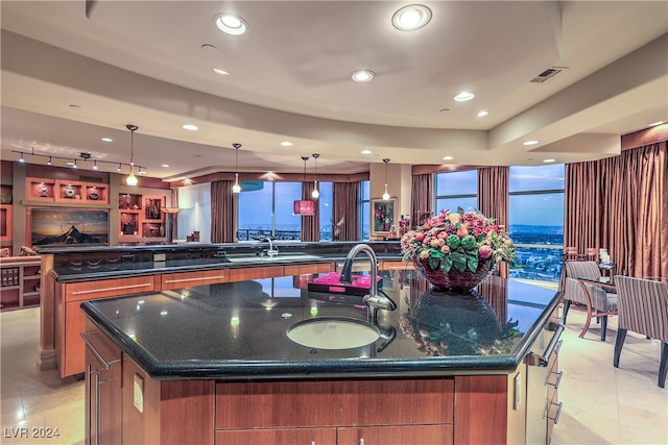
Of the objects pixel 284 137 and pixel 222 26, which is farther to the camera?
pixel 284 137

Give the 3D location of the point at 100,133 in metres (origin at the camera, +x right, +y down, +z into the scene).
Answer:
(-3.59, -1.36, 4.95)

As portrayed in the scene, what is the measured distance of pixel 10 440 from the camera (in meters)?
2.04

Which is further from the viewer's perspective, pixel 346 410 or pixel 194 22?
pixel 194 22

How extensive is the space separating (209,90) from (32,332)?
12.1ft

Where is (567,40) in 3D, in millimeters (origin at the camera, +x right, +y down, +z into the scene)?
(1601, -1254, 2209)

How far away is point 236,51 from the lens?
7.13 ft

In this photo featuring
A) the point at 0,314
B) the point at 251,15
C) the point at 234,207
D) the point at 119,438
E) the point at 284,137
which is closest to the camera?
the point at 119,438

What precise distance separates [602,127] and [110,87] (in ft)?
18.3

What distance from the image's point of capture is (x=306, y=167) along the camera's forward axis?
25.7 ft

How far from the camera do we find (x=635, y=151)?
4.93 metres

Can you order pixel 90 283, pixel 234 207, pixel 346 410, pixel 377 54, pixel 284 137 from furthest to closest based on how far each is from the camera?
1. pixel 234 207
2. pixel 284 137
3. pixel 90 283
4. pixel 377 54
5. pixel 346 410

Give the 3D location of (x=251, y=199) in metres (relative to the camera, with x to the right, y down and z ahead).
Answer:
(-2.27, -0.63, 8.82)

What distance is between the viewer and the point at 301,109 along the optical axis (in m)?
3.65

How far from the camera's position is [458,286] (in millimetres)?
1949

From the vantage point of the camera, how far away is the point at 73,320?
2658 mm

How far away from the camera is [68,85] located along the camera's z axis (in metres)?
2.44

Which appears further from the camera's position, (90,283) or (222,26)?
(90,283)

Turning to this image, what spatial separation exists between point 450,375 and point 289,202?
26.0 ft

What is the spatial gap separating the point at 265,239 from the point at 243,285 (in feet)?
9.16

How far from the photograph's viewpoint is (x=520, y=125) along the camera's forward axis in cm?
367

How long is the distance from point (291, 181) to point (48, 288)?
5.80m

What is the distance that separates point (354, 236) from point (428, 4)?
22.6 ft
